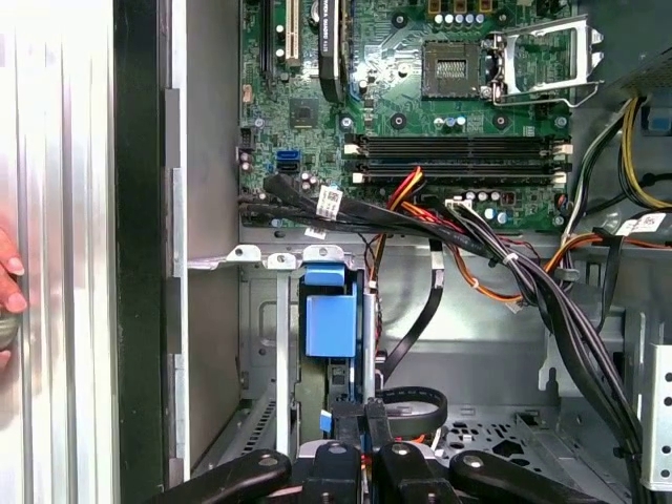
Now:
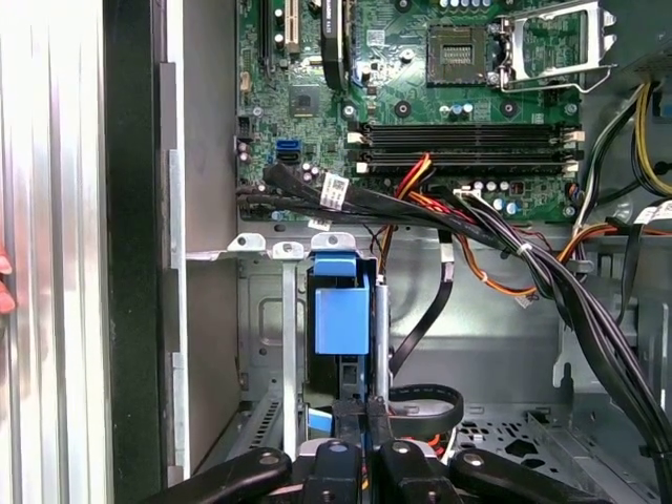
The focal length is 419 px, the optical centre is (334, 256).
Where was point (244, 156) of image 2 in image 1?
[245, 166]
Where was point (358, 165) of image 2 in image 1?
[354, 175]
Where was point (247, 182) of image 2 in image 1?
[248, 190]
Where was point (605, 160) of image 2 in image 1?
[594, 171]
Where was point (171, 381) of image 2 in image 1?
[173, 381]
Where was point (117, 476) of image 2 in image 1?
[122, 466]
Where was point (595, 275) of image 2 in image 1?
[583, 283]
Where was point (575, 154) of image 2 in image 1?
[564, 166]
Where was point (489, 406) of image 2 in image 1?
[480, 408]
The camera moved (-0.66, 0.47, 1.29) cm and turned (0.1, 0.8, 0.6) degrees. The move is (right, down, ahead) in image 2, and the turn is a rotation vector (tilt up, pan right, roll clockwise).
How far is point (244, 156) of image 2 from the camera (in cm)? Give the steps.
In image 1: (245, 166)
Lens distortion: small
Corrected for the turn = (245, 166) rotated by (-0.1, -0.8, -0.6) degrees = (238, 167)
Parallax in y = 167 - 156 = 11 px
Pixels from centre = 167 - 256 = -89 px
Depth = (focal length * move down - pixels from centre * move ahead) / parallax = (419 * 0.47 - (-89) * 1.29) / 11 = (196.93 - (-114.81)) / 11 = 311.74 / 11 = 28.3 cm
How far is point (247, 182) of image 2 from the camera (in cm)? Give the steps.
In image 1: (248, 190)
Lens distortion: small
Corrected for the turn = (248, 190) rotated by (-0.1, -0.8, -0.6) degrees = (241, 191)
Parallax in y = 191 - 182 = 9 px, too small to triangulate
Estimated depth: about 29.8 cm
